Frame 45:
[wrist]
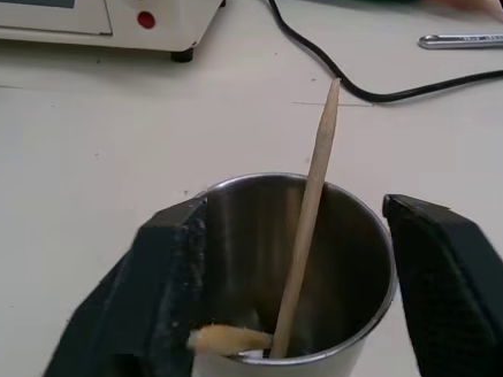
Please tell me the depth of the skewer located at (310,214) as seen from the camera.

12.7 cm

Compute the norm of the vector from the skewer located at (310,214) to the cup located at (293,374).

4.4 cm

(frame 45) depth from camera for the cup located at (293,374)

10.0 cm

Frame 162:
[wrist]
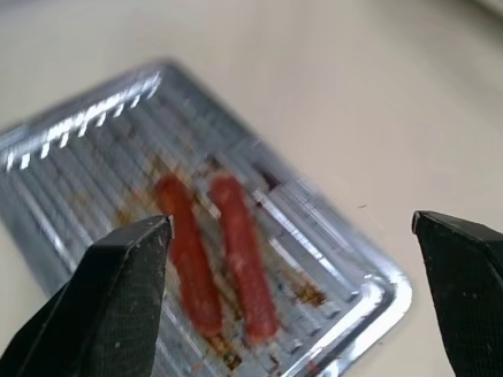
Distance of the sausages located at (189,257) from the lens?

21.9 cm

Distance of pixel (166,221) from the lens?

10.1 cm

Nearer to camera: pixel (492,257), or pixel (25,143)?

Pixel (492,257)

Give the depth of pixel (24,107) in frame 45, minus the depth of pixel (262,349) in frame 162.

12.3 cm

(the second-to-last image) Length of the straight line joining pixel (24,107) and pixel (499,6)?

45.0 cm

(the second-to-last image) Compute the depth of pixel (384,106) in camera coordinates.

32.1 cm

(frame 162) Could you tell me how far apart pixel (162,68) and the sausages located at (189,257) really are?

13.1 cm

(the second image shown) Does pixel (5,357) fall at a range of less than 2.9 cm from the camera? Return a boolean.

False

